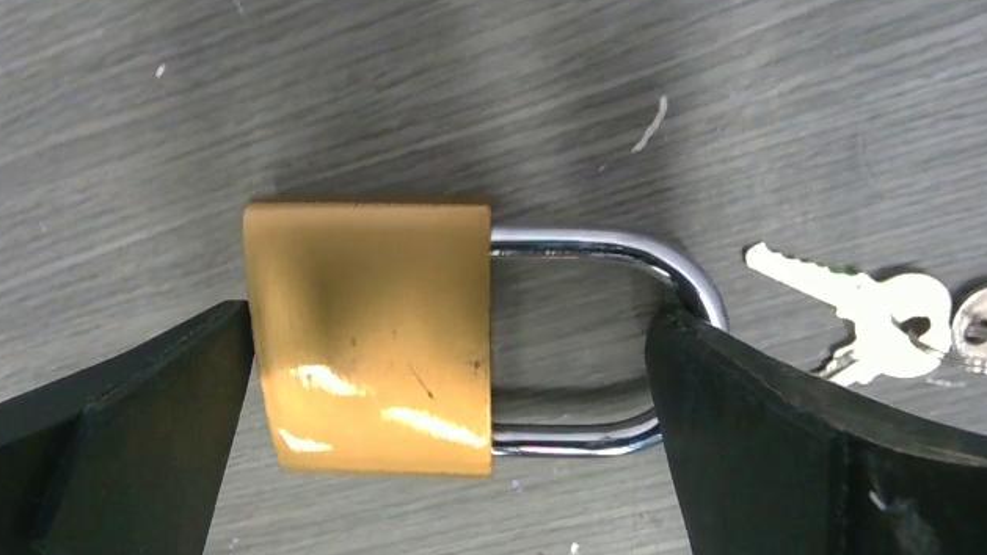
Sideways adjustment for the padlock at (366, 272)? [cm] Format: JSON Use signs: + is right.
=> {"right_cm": -1.5}
